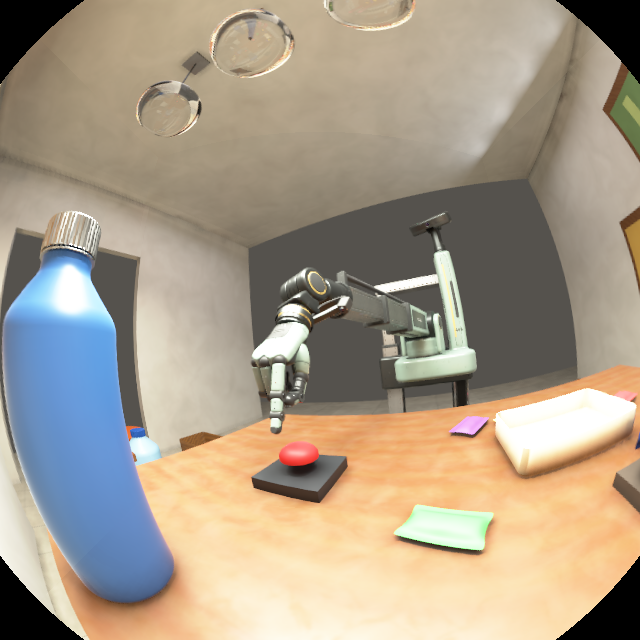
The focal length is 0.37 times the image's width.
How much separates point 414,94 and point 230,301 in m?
3.31

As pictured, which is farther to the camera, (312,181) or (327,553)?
(312,181)

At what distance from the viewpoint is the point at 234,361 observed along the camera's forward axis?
3.18 metres

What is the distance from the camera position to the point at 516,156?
1.65 meters

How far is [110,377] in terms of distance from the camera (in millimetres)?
123

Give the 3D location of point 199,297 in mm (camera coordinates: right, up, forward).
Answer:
(-1536, 287, 2782)

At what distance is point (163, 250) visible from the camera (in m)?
2.32

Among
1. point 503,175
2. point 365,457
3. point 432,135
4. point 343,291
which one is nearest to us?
point 365,457

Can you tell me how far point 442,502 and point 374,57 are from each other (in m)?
2.14

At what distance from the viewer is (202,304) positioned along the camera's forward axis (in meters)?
2.81

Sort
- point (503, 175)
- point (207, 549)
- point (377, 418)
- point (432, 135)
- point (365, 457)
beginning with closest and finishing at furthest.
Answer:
point (207, 549)
point (365, 457)
point (377, 418)
point (432, 135)
point (503, 175)

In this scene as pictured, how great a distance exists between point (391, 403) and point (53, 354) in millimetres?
1275

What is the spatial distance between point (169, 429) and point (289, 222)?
10.048 ft

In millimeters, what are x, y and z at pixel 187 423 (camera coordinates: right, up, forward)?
(-1510, -1180, 2266)

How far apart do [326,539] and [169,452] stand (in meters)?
2.62

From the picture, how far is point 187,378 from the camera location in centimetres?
242.0

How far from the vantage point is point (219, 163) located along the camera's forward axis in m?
1.83

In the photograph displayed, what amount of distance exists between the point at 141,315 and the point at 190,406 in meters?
1.16

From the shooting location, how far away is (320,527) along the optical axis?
19.3 cm

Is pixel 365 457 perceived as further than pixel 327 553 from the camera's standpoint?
Yes

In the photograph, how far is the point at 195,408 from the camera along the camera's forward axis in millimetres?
2423

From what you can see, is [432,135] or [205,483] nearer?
[205,483]

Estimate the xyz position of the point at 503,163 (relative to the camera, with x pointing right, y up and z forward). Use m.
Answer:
(2.210, 1.885, 1.837)
